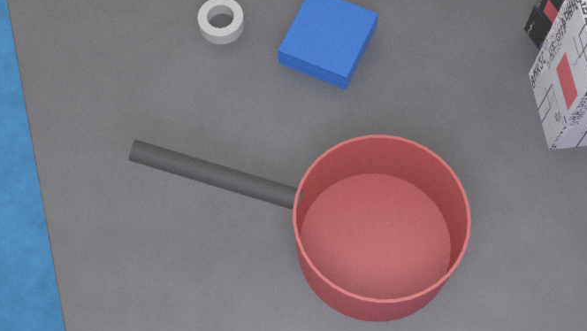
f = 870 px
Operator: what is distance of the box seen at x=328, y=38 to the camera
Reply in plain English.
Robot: It's 98.5 centimeters away.
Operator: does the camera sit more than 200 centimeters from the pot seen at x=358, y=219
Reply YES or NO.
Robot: NO
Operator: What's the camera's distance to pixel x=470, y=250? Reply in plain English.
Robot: Roughly 92.1 centimeters.
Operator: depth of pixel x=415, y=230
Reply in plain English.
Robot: Approximately 92.6 centimeters.
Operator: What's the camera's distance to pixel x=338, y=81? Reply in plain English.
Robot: Approximately 98.5 centimeters.
